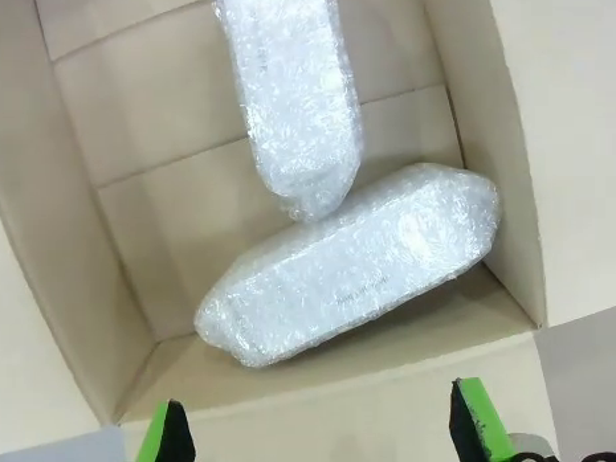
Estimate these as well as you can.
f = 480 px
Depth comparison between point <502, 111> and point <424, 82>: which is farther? point <424, 82>
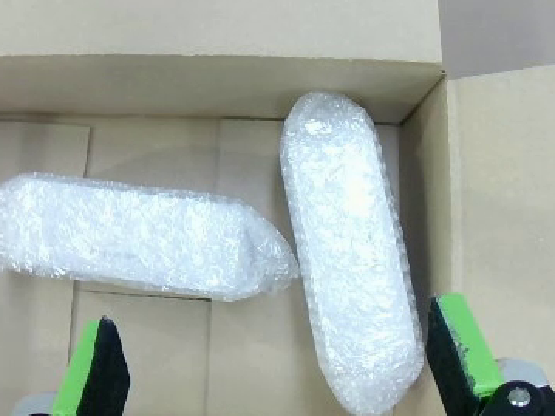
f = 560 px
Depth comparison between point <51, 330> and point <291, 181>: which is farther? point <51, 330>
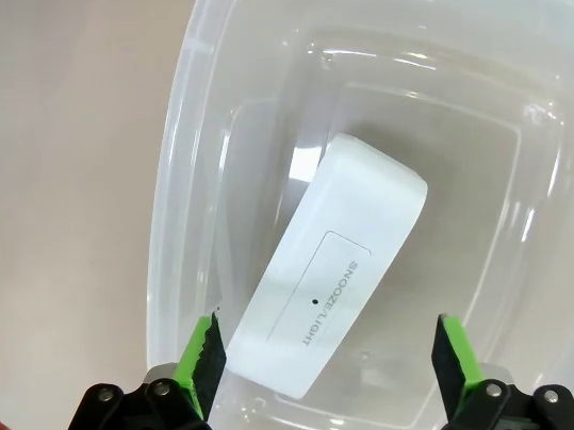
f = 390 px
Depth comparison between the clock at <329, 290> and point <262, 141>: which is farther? point <262, 141>
